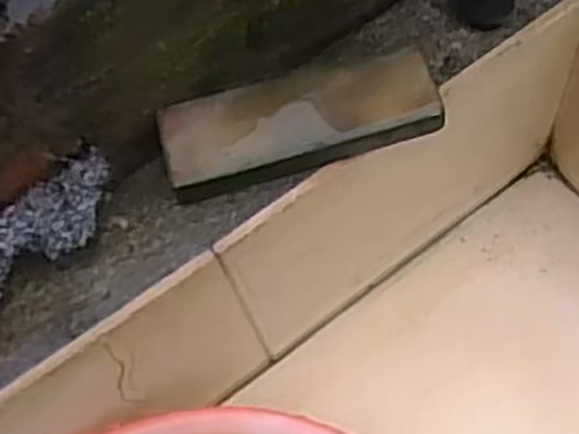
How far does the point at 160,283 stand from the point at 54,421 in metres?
0.118

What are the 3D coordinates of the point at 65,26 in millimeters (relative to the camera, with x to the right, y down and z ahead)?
(-98, -85, 398)

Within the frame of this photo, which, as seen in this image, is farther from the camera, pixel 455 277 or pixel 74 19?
pixel 455 277

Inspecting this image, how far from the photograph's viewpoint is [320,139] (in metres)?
0.462

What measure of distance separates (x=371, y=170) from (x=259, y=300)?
11.6 cm

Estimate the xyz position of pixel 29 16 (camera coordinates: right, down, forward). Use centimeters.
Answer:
(-11.1, -8.7, 38.9)

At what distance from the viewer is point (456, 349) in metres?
0.632

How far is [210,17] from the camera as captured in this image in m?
0.449

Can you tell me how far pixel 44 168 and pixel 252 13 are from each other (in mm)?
134

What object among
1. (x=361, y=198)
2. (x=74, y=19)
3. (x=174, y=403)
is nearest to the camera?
(x=74, y=19)

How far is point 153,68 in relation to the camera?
0.454m

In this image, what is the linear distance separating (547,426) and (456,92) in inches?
10.42

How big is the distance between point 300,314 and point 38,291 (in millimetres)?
203

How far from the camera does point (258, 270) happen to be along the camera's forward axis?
507mm

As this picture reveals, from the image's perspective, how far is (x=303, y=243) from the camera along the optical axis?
0.518 metres

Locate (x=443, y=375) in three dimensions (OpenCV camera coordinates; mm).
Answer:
(113, 117, 629)

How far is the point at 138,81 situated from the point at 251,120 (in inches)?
2.39

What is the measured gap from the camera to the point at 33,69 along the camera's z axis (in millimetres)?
406

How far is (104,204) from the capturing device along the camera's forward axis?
47.8 centimetres

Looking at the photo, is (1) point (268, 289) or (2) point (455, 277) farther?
(2) point (455, 277)

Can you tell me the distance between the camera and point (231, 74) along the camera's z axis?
0.493m

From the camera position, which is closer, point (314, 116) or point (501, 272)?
point (314, 116)

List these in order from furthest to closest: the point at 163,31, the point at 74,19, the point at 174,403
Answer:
1. the point at 174,403
2. the point at 163,31
3. the point at 74,19
